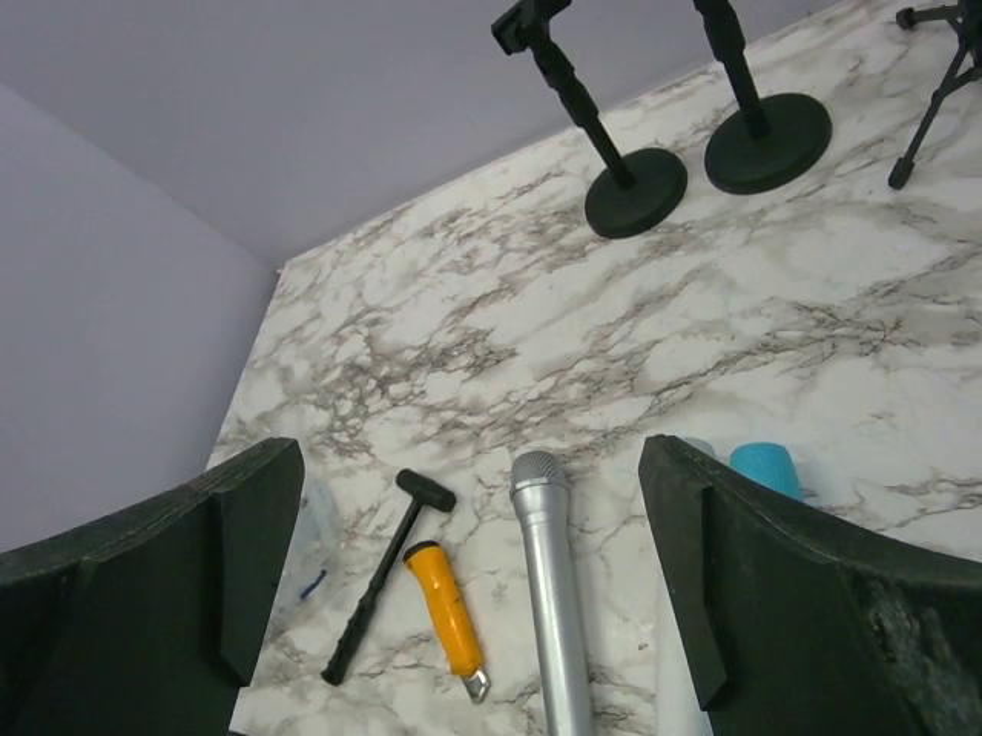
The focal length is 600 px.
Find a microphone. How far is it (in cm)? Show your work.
Position in the image: (540, 491)
Edges: (531, 596), (575, 592)
Size in the image = √((575 - 531)² + (596 - 592)²) = 44 px
Real size ≈ 3.3 cm
Depth = focal length · real size / size in the image = 600 · 3.3 / 44 = 45.0 cm
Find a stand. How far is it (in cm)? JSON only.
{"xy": [778, 134], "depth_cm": 53.5}
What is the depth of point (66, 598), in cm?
6.8
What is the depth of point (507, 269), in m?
0.70
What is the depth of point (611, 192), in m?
0.63
